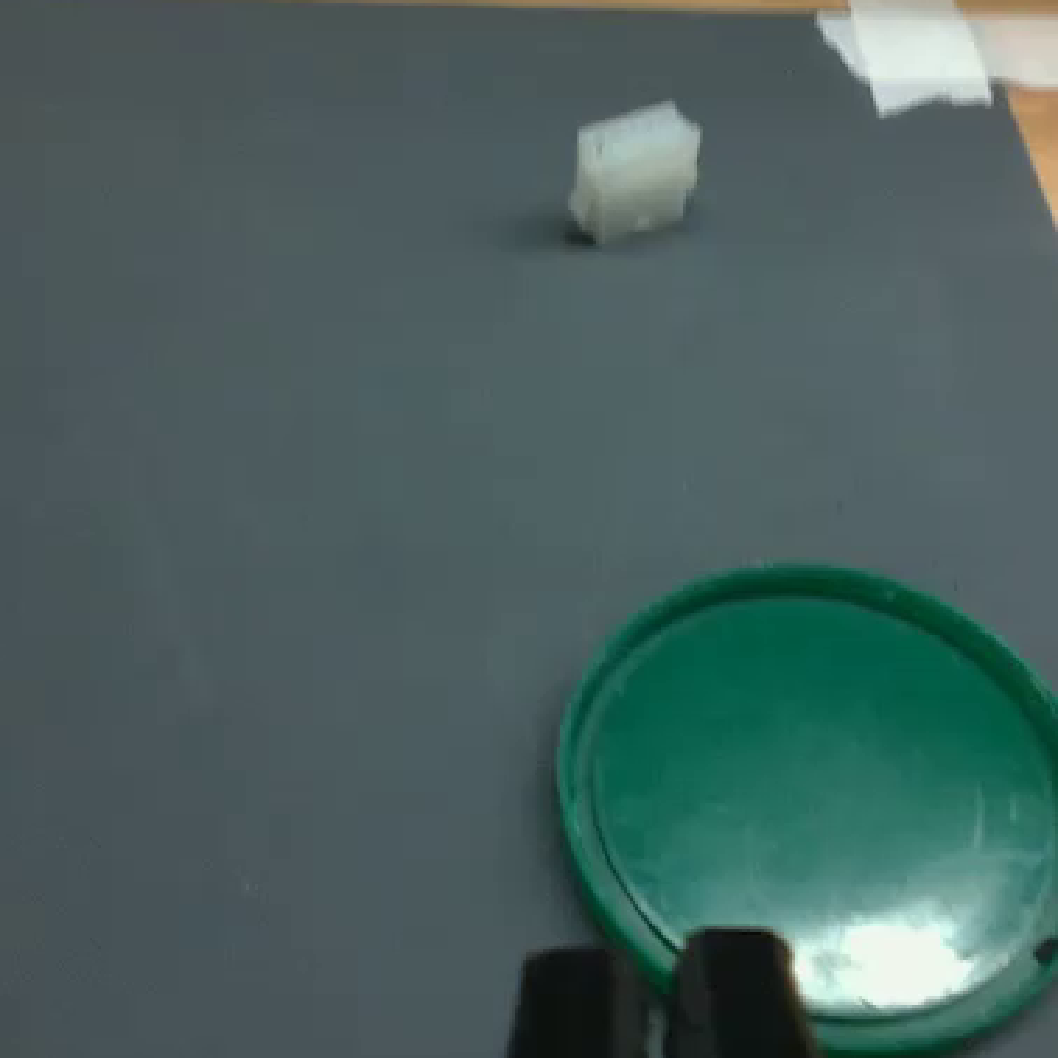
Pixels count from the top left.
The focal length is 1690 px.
**Imagine sliding the white terminal at (633, 174) to where the green lid at (827, 804) is: how far left/right, up/down and forward/back does it go, by the camera's axes? (Unit: millimeters)**
Right: 29 mm; down: 114 mm; back: 90 mm

**Does the white terminal have a width larger than 50 mm? (Y/N)**
N

